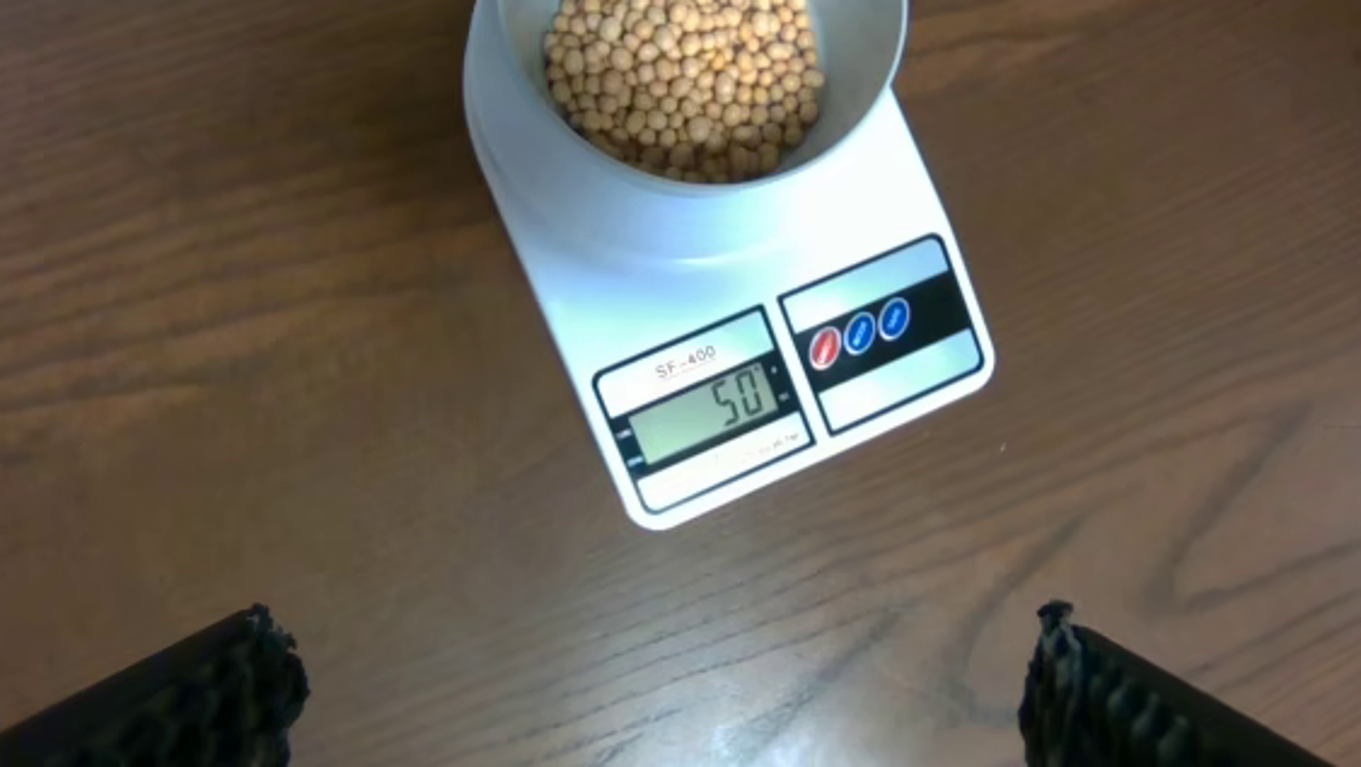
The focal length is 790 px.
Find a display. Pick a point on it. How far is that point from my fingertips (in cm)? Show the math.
Where the fingertips would meet: at (661, 669), depth ≈ 9.5 cm
Display: at (728, 400), depth ≈ 28.6 cm
Forward = object depth - fingertip depth = 28.6 - 9.5 = 19.1 cm
Right of the fingertips ≈ 2.2 cm
Down from the fingertips ≈ -3.0 cm
Straight-line distance = √(forward² + right² + down²) = √(19.1² + 2.2² + (-3.0)²) = 19.5 cm
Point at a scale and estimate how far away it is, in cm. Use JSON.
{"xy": [767, 330], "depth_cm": 28.5}
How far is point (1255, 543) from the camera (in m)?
0.323
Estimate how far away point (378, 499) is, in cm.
28.7
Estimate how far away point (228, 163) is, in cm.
28.9
